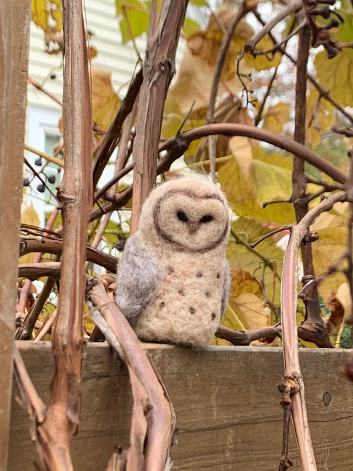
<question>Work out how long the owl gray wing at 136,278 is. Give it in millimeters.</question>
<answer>49</answer>
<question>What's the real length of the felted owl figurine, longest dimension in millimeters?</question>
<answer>89</answer>
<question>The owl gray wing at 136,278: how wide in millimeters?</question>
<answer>24</answer>
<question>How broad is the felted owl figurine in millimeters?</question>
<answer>60</answer>
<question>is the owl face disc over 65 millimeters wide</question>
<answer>no</answer>
